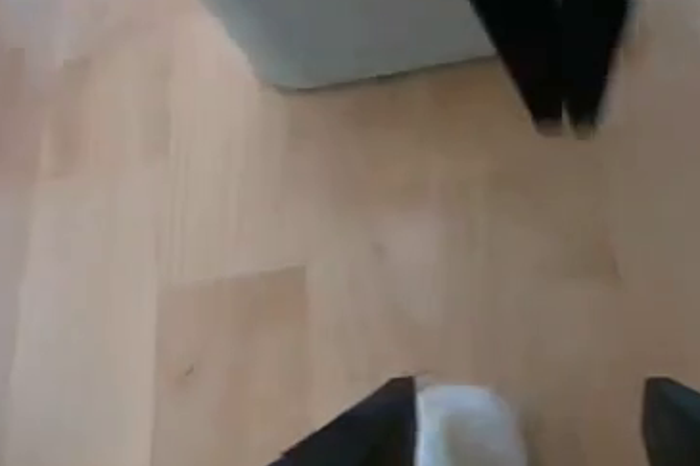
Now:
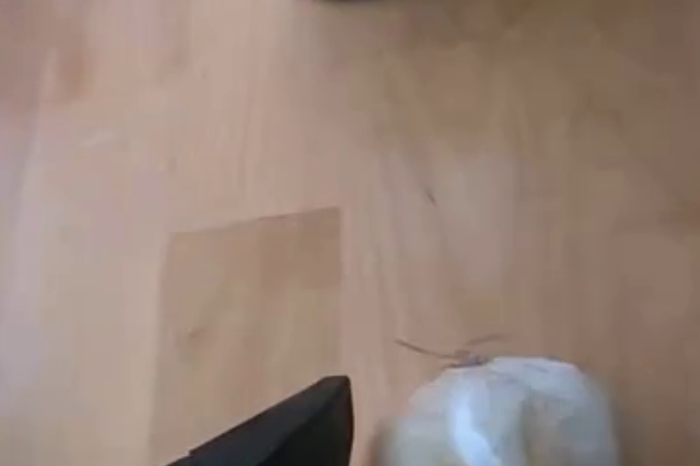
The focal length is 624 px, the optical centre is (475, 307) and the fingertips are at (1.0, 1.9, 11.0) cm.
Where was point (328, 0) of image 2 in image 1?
[293, 91]
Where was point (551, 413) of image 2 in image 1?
[473, 427]
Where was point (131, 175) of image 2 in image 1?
[124, 239]
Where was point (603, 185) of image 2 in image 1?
[516, 239]
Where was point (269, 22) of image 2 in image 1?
[241, 107]
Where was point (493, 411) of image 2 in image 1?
[432, 425]
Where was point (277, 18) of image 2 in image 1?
[246, 104]
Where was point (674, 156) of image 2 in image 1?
[572, 216]
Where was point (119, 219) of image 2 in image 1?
[115, 277]
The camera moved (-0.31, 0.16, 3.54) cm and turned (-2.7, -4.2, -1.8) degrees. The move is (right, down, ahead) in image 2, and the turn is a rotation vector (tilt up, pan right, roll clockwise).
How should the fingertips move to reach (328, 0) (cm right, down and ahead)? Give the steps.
Same point in image 1: (293, 91)
Lens distortion: small
With the camera's turn undone = (293, 91) rotated by (2.7, 4.2, 1.8) degrees = (346, 57)
Disparity in y = 57 − 0 = 57 px
Pixels from centre = 57 − 307 = -250 px
Depth = (focal length × move down − pixels from centre × move ahead) / disparity = (624 × 0.16 − (-250) × 3.54) / 57 = (99.84 − (-885)) / 57 = 984.84 / 57 = 17.3 cm
Right of the camera = (x − centre x) × depth / focal length = (328 − 475) × 17.3 / 624 = -4.1 cm
Down from the camera = (y − centre y) × depth / focal length = (0 − 307) × 17.3 / 624 = -8.5 cm
From the fingertips = (right, down, depth) − fingertips = (-4.1, -8.5, 17.3) − (1.0, 1.9, 11.0) = (-5.1, -10.4, 6.3) cm
Between the fingers? no
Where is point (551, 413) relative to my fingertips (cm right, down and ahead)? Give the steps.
Same point in image 1: (473, 427)
Lens distortion: small
With the camera's turn undone = (473, 427) rotated by (2.7, 4.2, 1.8) degrees = (515, 398)
Disparity in x = 515 − 551 = -36 px
Pixels from centre = 515 − 475 = 40 px
Depth = (focal length × move right − pixels from centre × move ahead) / disparity = (624 × (-0.31) − 40 × 3.54) / (-36) = (-193.44 − 141.6) / (-36) = -335.04 / (-36) = 9.3 cm
Right of the camera = (x − centre x) × depth / focal length = (551 − 475) × 9.3 / 624 = 1.1 cm
Down from the camera = (y − centre y) × depth / focal length = (413 − 307) × 9.3 / 624 = 1.6 cm
From the fingertips = (right, down, depth) − fingertips = (1.1, 1.6, 9.3) − (1.0, 1.9, 11.0) = (0.1, -0.3, -1.7) cm
Between the fingers? yes
